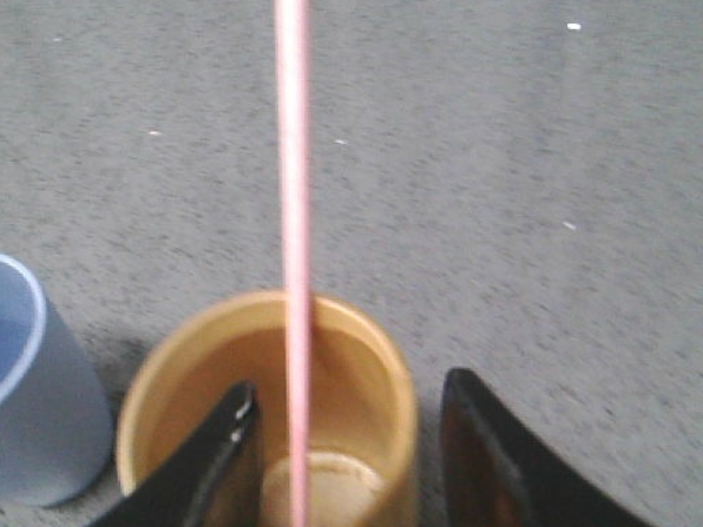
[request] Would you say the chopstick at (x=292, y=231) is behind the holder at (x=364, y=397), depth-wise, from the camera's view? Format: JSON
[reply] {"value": false}
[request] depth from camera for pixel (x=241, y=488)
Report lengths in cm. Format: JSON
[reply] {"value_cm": 9.2}
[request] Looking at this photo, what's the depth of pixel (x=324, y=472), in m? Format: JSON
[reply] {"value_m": 0.300}
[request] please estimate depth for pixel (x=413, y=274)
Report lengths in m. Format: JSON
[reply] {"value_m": 0.370}
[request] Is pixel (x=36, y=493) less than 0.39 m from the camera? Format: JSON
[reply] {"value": true}
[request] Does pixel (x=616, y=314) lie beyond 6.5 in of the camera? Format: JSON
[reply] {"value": true}
